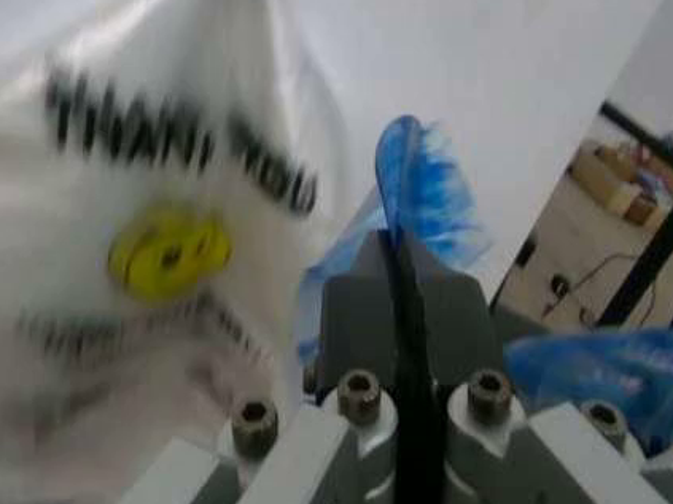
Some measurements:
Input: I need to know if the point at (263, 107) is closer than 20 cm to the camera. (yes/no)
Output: No.
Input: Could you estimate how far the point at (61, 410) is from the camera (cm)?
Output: About 42.3 cm.
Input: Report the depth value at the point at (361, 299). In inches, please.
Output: About 4.5 in.
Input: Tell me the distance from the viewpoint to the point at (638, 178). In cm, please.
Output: About 334.9 cm.
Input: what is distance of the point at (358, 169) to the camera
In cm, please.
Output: About 51.5 cm.
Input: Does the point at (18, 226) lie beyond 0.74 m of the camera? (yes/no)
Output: No.
